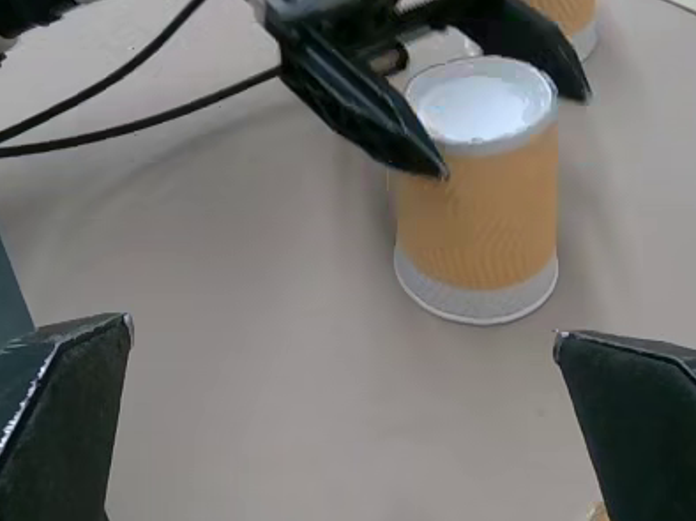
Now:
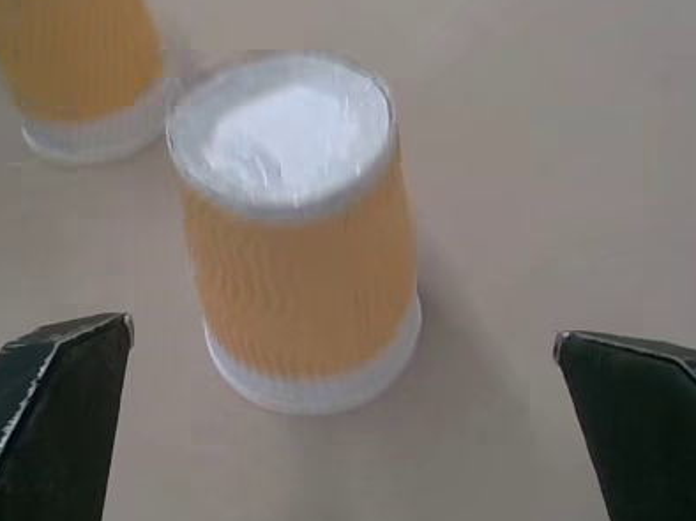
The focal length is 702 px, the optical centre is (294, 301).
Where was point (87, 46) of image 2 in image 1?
[510, 227]
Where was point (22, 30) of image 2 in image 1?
[457, 207]
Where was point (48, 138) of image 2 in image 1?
[434, 292]
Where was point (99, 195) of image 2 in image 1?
[469, 357]
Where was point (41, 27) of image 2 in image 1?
[477, 207]
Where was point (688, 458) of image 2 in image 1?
on the gripper
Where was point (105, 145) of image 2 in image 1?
[487, 311]
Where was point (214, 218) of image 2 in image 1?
out of view
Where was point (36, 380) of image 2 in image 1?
on the gripper
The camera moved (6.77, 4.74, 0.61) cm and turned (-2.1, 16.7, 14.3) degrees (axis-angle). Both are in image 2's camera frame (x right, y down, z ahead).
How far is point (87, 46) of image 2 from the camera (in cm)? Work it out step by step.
In image 1: (510, 227)
Lens distortion: small
Without the rotation = (510, 227) rotated by (2.1, -16.7, -14.3) degrees = (275, 180)
Disparity in x = 275 − 87 = 188 px
Pixels from centre = 275 − 294 = -19 px
Depth = (focal length × move right − pixels from centre × move ahead) ÷ disparity = (702 × 6.77 − (-19) × 0.61) ÷ 188 = (4752.54 − (-11.59)) ÷ 188 = 4764.13 ÷ 188 = 25.3 cm
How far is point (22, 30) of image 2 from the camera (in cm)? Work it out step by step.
In image 1: (457, 207)
Lens distortion: small
Without the rotation = (457, 207) rotated by (2.1, -16.7, -14.3) degrees = (221, 171)
Disparity in x = 221 − 22 = 199 px
Pixels from centre = 221 − 294 = -73 px
Depth = (focal length × move right − pixels from centre × move ahead) ÷ disparity = (702 × 6.77 − (-73) × 0.61) ÷ 199 = (4752.54 − (-44.53)) ÷ 199 = 4797.07 ÷ 199 = 24.1 cm
